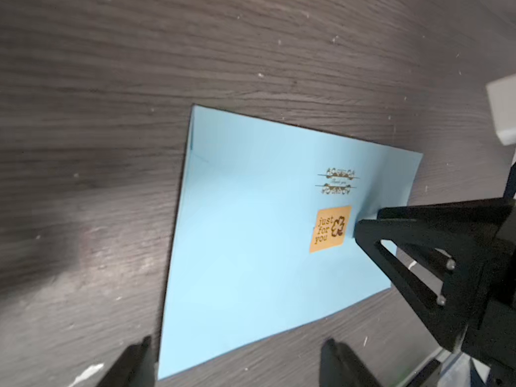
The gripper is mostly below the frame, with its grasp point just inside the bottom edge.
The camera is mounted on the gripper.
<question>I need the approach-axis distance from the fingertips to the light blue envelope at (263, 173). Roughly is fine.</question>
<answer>roughly 8 centimetres</answer>
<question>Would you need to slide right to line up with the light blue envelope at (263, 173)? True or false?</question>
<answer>true</answer>
